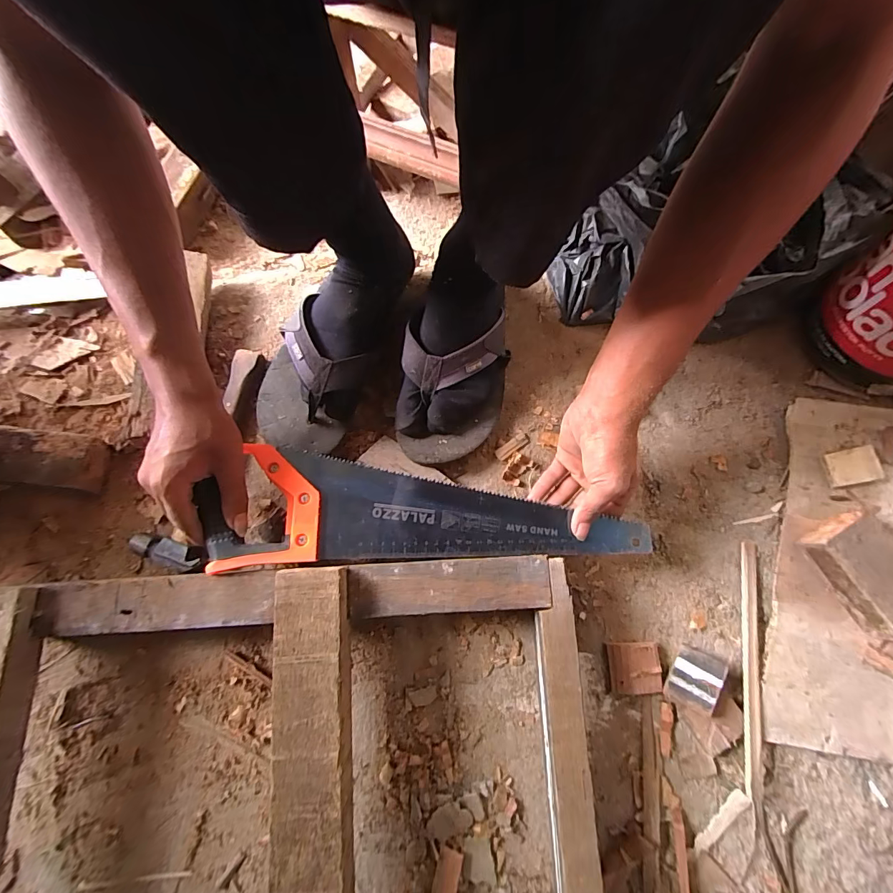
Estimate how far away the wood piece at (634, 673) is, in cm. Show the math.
Opposite edges: (608, 669), (662, 669)
True size ≈ 5.3 cm
Apparent size = 662 − 608 = 54 px
Focal length ≈ 410 px
Depth = focal length × true size ÷ apparent size = 410 × 5.3 ÷ 54 = 40.2 cm
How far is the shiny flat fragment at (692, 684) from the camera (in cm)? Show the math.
Opposite edges: (670, 668), (724, 689)
True size ≈ 5.6 cm
Apparent size = √((724 − 670)² + (689 − 668)²) = 58 px
Depth = focal length × true size ÷ apparent size = 410 × 5.6 ÷ 58 = 39.6 cm
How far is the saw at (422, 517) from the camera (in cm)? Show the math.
Opposite edges: (207, 548), (649, 528)
True size ≈ 41.6 cm
Apparent size = √((649 − 207)² + (548 − 528)²) = 442 px
Depth = focal length × true size ÷ apparent size = 410 × 41.6 ÷ 442 = 38.6 cm
